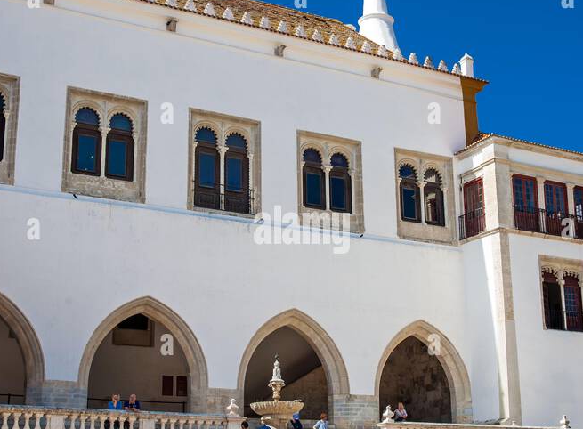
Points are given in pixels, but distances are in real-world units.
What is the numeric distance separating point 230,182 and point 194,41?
3.41m

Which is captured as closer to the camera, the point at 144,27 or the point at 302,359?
the point at 144,27

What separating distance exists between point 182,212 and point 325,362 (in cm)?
485

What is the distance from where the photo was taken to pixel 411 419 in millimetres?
24797

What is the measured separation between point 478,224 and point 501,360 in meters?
3.64

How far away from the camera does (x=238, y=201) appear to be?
70.3ft

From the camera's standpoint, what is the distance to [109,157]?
20235 millimetres

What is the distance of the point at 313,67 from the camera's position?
76.9ft

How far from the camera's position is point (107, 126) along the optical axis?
2039cm

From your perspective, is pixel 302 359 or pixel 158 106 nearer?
pixel 158 106

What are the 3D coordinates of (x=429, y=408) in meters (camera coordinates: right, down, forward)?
(3.62, 5.07, 24.06)

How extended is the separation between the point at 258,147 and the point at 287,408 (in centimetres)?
659

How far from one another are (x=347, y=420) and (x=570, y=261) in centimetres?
742

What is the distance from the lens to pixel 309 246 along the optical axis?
21867 mm

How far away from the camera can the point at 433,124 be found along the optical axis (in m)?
24.7

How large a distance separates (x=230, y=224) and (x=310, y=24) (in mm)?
8219

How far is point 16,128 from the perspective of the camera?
1921 centimetres

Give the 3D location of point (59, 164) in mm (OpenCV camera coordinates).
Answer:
(-4806, -1033, 19405)

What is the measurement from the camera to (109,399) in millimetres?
22442

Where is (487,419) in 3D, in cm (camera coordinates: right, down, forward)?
(474, 496, 2219)
